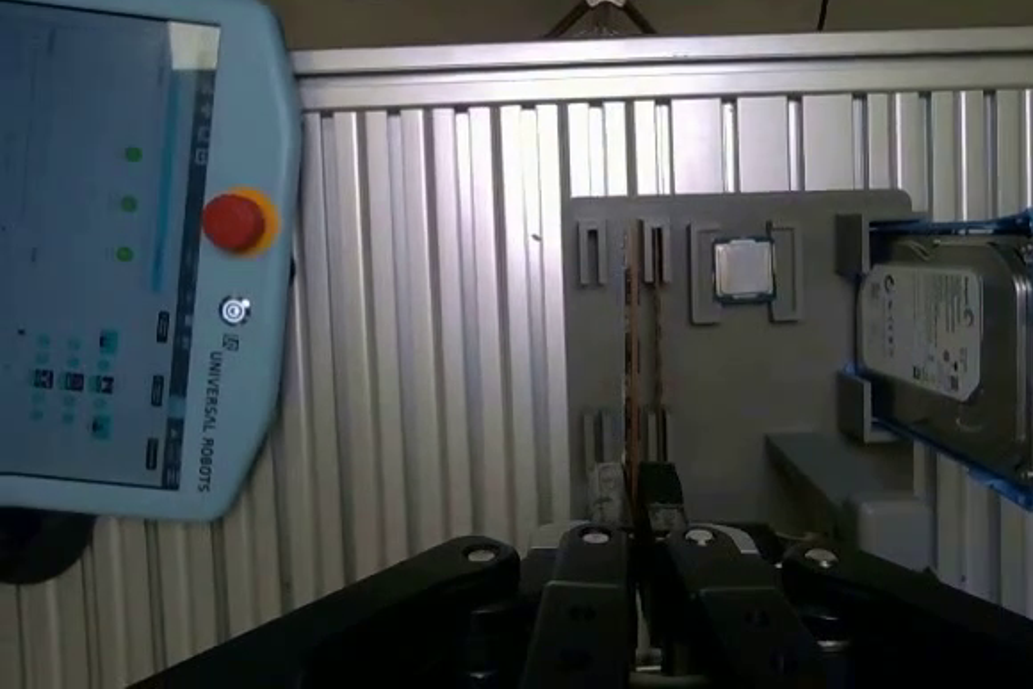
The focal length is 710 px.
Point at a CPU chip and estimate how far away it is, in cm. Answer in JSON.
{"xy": [743, 271], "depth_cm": 40.3}
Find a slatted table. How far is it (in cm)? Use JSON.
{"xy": [447, 282], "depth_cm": 41.9}
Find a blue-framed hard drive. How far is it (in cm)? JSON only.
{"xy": [953, 351], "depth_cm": 31.6}
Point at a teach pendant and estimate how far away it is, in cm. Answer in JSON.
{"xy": [125, 244], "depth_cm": 38.7}
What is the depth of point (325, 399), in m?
0.42
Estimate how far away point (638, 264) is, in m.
0.40
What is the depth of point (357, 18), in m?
1.23
